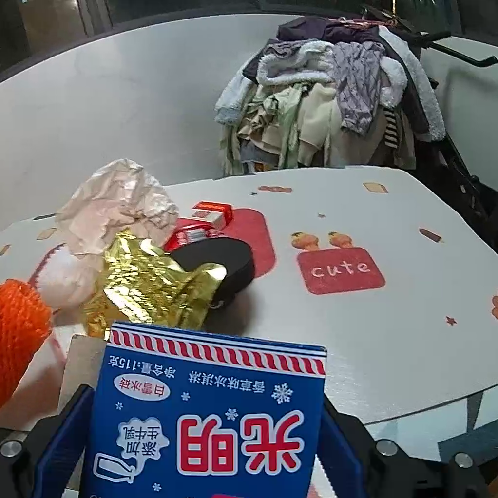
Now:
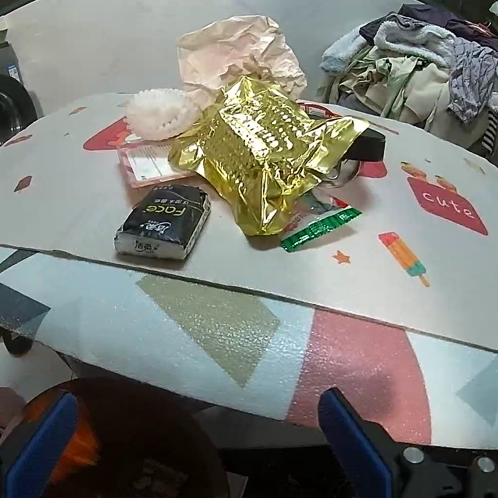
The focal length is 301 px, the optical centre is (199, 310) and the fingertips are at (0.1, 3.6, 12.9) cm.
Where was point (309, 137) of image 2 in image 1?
[177, 302]
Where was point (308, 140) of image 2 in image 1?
[177, 305]
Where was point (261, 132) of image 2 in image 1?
[142, 301]
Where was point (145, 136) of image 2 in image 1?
[60, 307]
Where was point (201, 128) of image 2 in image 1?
[98, 303]
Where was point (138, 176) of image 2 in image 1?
[64, 351]
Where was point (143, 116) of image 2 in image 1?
[52, 292]
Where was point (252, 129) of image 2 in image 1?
[134, 299]
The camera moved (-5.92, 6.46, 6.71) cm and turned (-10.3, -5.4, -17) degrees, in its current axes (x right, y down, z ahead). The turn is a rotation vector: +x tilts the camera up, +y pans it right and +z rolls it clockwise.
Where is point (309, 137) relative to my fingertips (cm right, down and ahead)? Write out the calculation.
Match in image 1: (177, 302)
Lens distortion: too large to triangulate
Depth ~ 16.6 cm
Right of the camera ~ 7.3 cm
Down from the camera ~ -11.5 cm
Offset = (right, down, depth) - fingertips = (7.3, -11.5, 16.6) - (0.1, 3.6, 12.9) = (7.2, -15.1, 3.7) cm
Between the fingers? no
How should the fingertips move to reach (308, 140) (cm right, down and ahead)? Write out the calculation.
Match in image 1: (177, 305)
Lens distortion: too large to triangulate
Depth ~ 16.5 cm
Right of the camera ~ 7.2 cm
Down from the camera ~ -11.1 cm
Offset = (right, down, depth) - fingertips = (7.2, -11.1, 16.5) - (0.1, 3.6, 12.9) = (7.1, -14.7, 3.6) cm
Between the fingers? no
